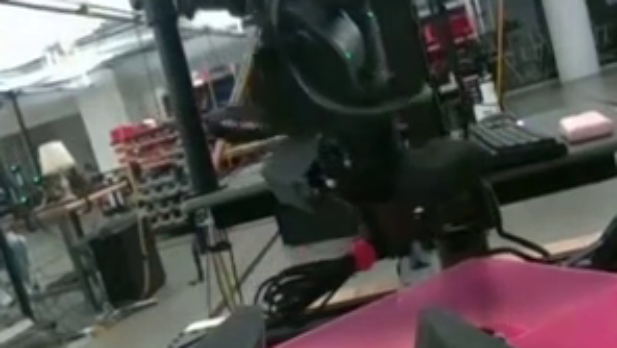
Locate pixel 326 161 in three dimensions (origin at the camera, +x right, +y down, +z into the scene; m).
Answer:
(0.012, -0.008, 0.479)

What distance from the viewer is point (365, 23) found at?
17.94 inches

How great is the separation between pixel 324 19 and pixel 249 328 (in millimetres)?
354

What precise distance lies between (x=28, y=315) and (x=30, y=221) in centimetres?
52.7

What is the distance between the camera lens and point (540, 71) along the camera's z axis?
15.023 ft

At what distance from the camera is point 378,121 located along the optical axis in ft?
1.530

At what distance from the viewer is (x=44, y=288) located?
12.361ft

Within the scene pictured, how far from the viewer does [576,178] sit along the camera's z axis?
1.072 metres

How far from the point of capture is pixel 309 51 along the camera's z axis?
0.415 m

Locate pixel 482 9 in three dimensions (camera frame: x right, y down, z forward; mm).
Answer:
(1128, -1066, 4523)

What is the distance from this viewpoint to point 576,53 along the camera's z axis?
4.571 m

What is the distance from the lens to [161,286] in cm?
391.8

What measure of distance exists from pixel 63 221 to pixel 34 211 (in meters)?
0.183

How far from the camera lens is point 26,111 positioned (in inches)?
181.65

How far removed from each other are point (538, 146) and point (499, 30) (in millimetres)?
3692

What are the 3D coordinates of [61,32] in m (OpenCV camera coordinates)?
(-1.710, -0.975, 4.656)
